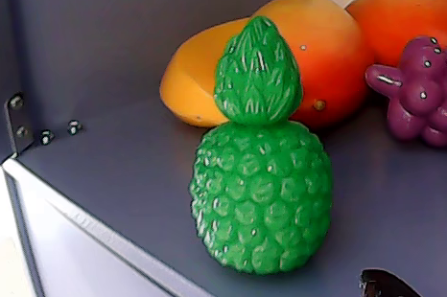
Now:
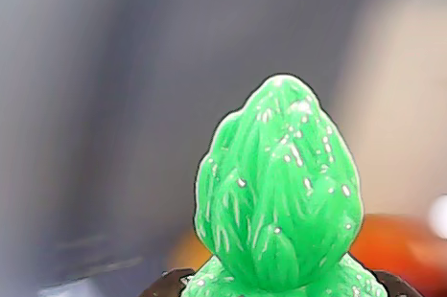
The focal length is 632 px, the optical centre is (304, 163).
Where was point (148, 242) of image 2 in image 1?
[124, 81]
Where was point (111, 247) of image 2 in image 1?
[77, 95]
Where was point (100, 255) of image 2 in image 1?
[64, 107]
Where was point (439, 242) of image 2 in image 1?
out of view
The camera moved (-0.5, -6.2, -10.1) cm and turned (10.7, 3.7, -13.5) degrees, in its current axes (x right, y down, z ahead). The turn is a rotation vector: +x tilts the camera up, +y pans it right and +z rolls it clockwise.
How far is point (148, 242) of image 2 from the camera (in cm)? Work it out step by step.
Match in image 1: (124, 81)
Lens distortion: small
With the camera's turn undone = (124, 81) rotated by (-10.7, -3.7, 13.5) degrees = (93, 153)
Parallax in y = 153 - 242 = -89 px
Pixels from centre = 153 - 163 = -10 px
Depth = (focal length * move down - pixels from centre * move ahead) / parallax = (632 * (-6.2) - (-10) * (-10.1)) / (-89) = (-3918.4 - 101) / (-89) = -4019.4 / (-89) = 45.2 cm
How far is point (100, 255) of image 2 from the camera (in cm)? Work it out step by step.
Match in image 1: (64, 107)
Lens distortion: too large to triangulate
Estimated depth: about 41.7 cm
